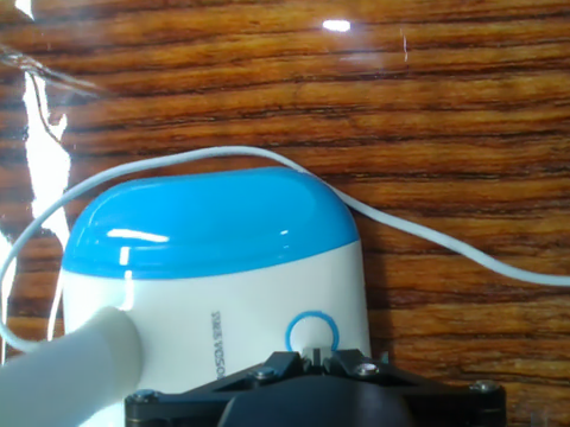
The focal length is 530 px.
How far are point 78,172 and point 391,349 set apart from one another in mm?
196

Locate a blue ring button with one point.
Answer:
[312, 332]

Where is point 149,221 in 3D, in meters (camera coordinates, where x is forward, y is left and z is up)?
(0.271, 0.067, -0.004)

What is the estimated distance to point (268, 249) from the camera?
26.0cm

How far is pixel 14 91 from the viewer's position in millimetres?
313

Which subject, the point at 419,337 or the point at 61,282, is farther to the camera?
the point at 61,282

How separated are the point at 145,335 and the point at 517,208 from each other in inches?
7.82

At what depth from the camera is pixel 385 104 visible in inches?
11.20

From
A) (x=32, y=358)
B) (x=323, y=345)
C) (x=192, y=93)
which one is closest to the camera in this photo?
(x=32, y=358)

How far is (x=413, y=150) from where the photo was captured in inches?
11.10

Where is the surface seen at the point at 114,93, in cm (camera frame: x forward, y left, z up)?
(30.5, 9.4, 6.7)

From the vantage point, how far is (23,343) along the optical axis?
0.921 ft

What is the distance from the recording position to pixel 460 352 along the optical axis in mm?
277

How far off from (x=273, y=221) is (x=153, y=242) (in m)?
0.060

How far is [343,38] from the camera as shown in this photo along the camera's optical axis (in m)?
0.288

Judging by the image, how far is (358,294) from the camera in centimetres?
26.5

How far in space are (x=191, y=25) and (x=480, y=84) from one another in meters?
0.160

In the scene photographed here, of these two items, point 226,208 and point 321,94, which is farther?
point 321,94
